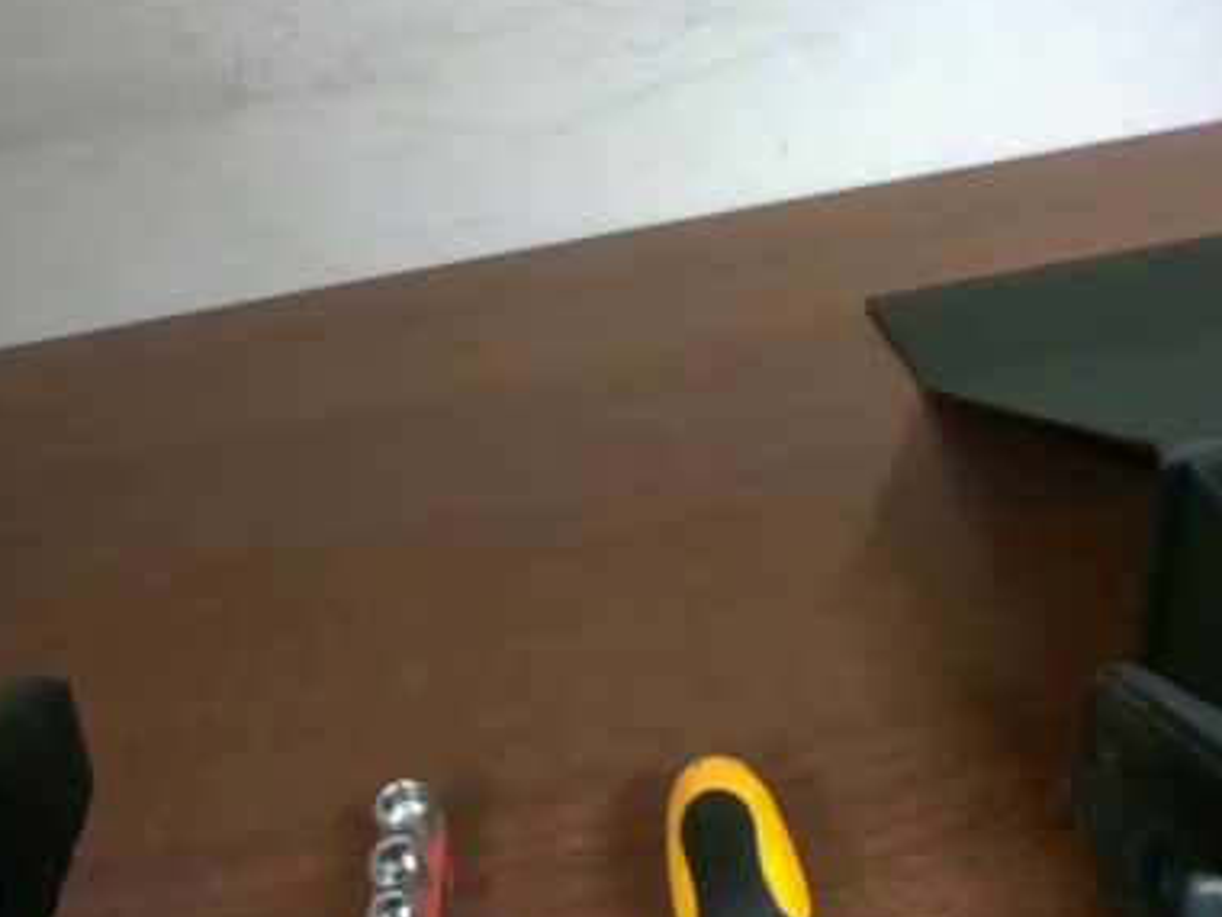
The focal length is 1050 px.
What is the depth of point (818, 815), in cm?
27.4
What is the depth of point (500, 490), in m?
0.424
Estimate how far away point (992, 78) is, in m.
0.608
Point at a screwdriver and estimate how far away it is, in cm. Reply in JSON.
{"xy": [734, 873], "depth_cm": 23.1}
